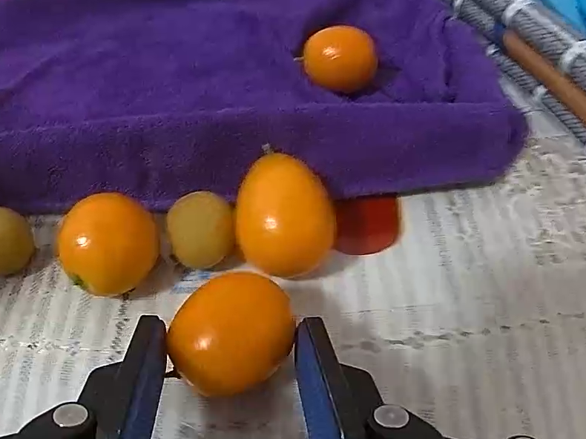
(1) If this image were mirrored top-to-bottom, would the large orange seen at (108, 242) then be to the left or right of the round orange seen at (231, 333)?
Solution: left
(2) Which direction should a lid resting on the round orange seen at (231, 333) be shifted in the image to cover the large orange seen at (108, 242) instead, right or left?
Solution: left
(3) Using screen coordinates where y increases downward, is the dy needed to move a cursor from the large orange seen at (108, 242) to the round orange seen at (231, 333) positive or negative?
Solution: positive
